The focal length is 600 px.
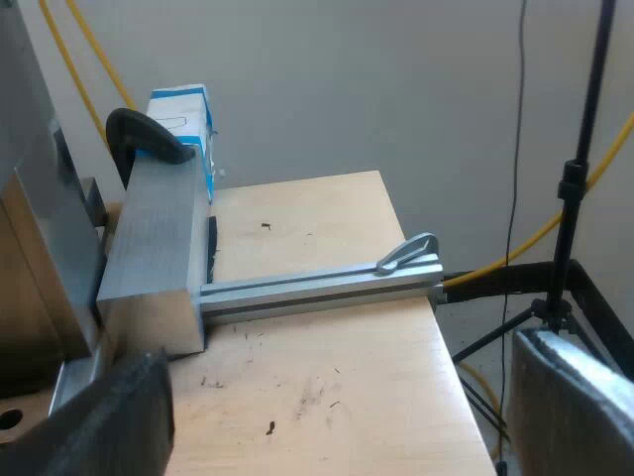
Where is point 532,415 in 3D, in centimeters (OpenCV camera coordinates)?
(3.5, 2.8, 10.4)

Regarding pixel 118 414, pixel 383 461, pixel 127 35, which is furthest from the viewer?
pixel 127 35

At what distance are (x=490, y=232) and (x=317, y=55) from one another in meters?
0.65

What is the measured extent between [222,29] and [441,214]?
68.2 centimetres

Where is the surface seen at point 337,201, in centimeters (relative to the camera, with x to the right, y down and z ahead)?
(1.5, -6.1, 78.0)

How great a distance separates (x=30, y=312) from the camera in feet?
1.55

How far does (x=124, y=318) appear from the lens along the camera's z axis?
53.5 centimetres

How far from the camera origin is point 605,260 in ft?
5.10

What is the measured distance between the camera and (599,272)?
5.241 feet

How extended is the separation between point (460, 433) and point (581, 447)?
1.359 ft

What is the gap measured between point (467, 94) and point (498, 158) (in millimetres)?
191

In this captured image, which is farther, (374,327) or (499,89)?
(499,89)

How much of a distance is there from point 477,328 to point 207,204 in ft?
3.68

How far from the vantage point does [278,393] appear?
526 mm

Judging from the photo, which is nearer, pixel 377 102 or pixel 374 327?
pixel 374 327

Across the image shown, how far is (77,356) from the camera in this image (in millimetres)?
502

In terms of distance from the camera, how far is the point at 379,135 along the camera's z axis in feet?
4.47

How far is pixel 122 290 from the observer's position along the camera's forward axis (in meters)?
0.53

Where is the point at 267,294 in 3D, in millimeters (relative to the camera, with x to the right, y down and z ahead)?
(-57, 44, 592)

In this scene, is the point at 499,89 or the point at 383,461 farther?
the point at 499,89

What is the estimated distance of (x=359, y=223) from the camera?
28.88 inches

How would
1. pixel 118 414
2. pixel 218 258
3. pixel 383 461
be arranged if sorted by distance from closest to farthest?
pixel 118 414, pixel 383 461, pixel 218 258

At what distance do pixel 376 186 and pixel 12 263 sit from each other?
47.2cm
